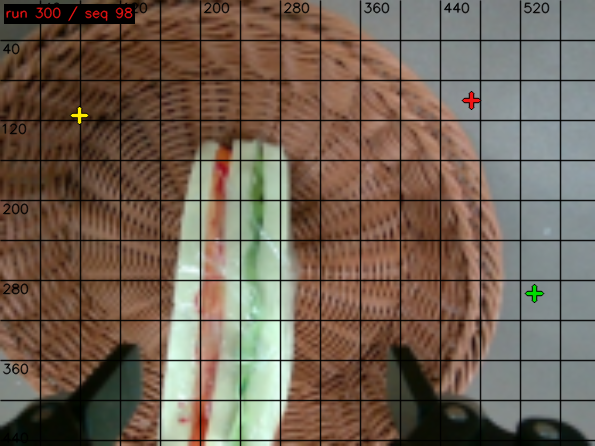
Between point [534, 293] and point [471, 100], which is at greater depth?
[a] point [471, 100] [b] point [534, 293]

b

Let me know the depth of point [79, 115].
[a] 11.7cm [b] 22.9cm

b

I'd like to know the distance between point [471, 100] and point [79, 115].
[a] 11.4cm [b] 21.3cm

b

